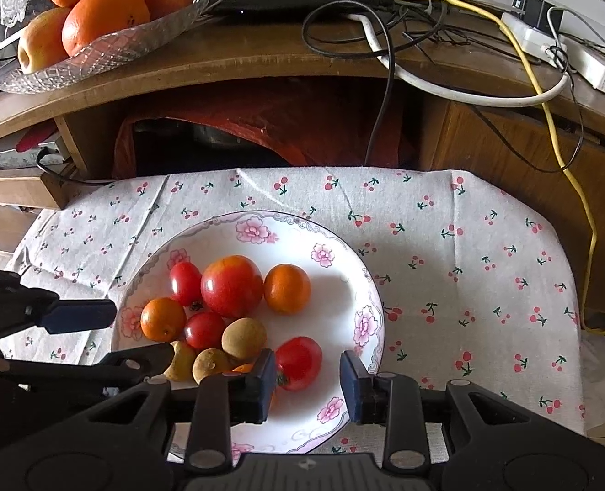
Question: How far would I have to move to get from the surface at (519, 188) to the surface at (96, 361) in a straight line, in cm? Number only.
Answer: 40.6

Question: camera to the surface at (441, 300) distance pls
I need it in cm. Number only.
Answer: 24.0

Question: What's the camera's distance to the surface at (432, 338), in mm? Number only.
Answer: 223

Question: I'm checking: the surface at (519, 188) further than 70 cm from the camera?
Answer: no

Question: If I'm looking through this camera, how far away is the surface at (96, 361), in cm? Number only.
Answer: 22.9

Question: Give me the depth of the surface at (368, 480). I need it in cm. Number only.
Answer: 4.7

